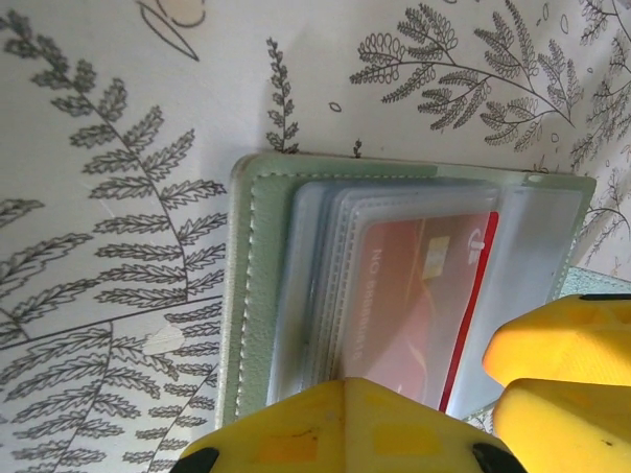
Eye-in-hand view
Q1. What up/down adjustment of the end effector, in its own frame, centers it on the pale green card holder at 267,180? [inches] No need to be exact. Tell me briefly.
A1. Go 2 inches up.

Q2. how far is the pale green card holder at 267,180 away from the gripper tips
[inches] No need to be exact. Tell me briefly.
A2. Distance is 2 inches.

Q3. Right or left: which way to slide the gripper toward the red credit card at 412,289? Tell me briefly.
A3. For the red credit card at 412,289, it's right.

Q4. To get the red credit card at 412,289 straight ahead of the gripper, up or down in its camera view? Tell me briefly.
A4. The gripper should go up.

